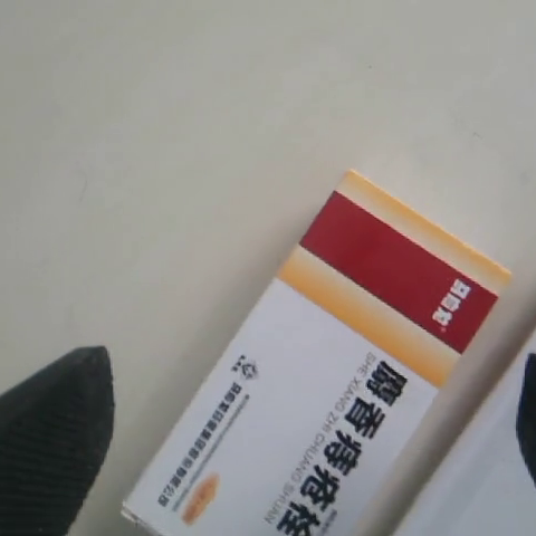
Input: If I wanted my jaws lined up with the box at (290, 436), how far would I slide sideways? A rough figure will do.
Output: 1 cm to the left
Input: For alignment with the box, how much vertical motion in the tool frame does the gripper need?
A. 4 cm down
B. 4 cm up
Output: A. 4 cm down
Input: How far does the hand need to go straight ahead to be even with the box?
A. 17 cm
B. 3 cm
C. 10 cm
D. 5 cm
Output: B. 3 cm
